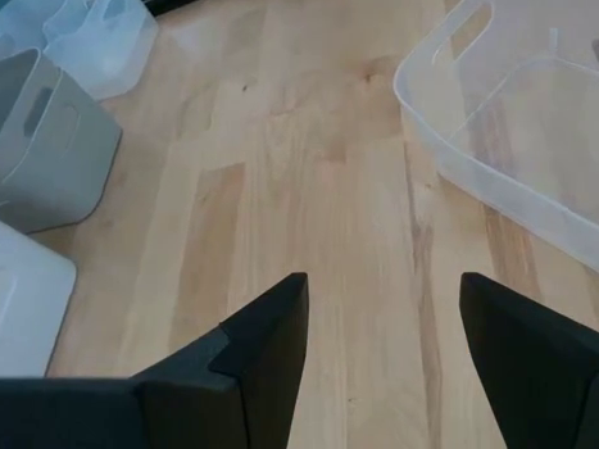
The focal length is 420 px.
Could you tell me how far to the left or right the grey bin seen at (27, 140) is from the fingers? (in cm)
left 28.0
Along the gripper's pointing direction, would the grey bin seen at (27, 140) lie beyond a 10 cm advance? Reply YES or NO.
YES
